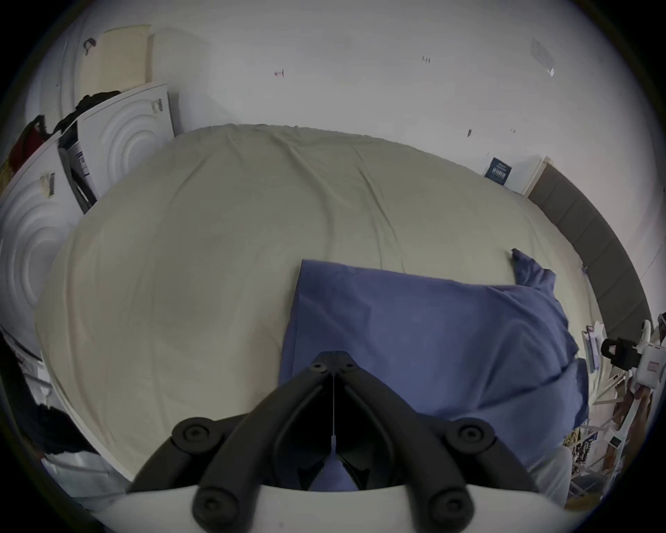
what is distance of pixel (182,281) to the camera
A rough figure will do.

about 0.20 m

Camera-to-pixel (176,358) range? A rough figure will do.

about 0.15 m

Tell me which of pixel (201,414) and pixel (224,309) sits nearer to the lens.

pixel (201,414)

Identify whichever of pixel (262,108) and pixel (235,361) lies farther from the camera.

pixel (262,108)

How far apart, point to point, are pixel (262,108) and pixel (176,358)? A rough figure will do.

about 1.04 m

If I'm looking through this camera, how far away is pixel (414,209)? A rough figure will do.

about 0.36 m

